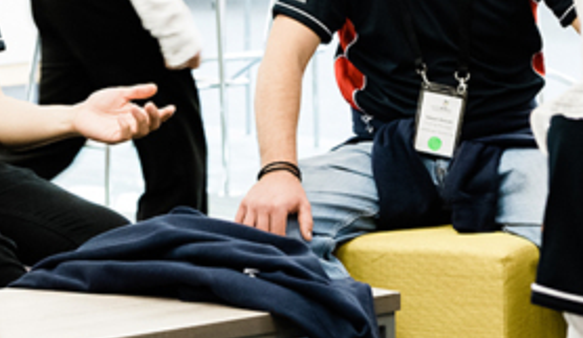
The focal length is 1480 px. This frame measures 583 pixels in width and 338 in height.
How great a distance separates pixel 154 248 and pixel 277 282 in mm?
182

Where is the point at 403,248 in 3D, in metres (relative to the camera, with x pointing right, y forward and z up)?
(0.20, 2.62, -0.14)

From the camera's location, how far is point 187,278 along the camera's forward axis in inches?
71.2

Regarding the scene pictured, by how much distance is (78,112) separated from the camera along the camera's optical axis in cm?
255

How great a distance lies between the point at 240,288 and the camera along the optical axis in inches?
70.2

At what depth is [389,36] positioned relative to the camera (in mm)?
2886

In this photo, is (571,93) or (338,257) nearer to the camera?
(571,93)

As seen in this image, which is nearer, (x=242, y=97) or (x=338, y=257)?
(x=338, y=257)

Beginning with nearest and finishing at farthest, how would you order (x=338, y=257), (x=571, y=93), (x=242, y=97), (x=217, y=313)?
(x=571, y=93) < (x=217, y=313) < (x=338, y=257) < (x=242, y=97)

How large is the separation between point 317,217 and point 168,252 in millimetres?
852

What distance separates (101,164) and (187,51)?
89.3 inches

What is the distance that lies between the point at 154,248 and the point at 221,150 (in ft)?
10.5

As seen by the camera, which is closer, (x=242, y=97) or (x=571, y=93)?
(x=571, y=93)

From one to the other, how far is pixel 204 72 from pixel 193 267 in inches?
198

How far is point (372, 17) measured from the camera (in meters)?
2.90

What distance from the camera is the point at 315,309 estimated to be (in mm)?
1780

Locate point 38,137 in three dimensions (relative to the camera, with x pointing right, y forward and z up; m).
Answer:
(-0.47, 2.74, 0.06)

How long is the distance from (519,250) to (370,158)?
16.4 inches

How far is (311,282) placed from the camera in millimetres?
1806

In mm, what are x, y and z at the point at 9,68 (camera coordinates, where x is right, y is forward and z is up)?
(-1211, 6371, 432)

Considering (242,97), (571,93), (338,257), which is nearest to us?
(571,93)

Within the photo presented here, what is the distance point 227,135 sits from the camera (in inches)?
206

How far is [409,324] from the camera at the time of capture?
263cm
